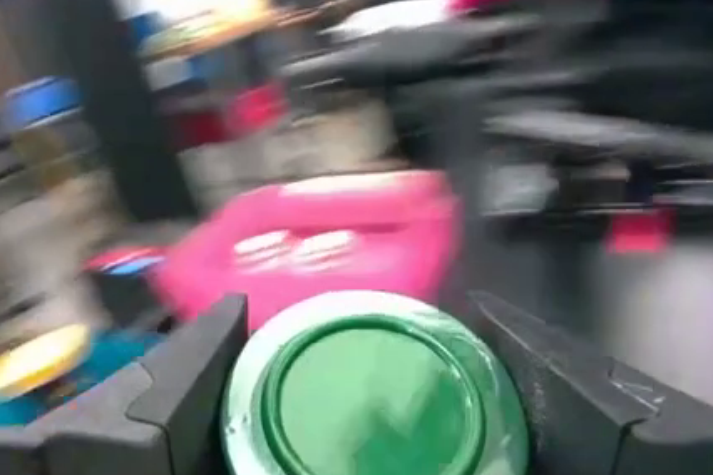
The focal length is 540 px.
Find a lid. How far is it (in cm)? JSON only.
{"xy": [369, 385], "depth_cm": 8.6}
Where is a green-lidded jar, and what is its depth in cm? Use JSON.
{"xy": [377, 430], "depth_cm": 8.2}
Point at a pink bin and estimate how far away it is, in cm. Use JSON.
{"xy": [350, 223], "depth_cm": 62.4}
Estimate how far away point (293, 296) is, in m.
0.471
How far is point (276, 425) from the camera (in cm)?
8.1
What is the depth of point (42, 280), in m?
3.294
